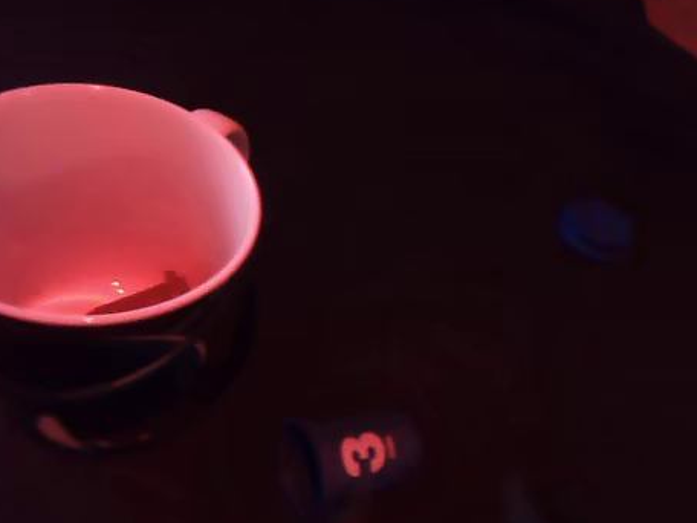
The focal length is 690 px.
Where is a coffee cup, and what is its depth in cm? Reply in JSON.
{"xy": [84, 208], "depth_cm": 21.1}
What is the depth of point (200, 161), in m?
0.199
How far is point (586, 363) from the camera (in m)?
0.280
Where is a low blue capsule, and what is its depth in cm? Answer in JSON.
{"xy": [596, 231], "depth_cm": 32.7}
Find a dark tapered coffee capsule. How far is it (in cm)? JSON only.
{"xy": [350, 456], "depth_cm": 20.7}
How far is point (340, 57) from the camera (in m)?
0.353
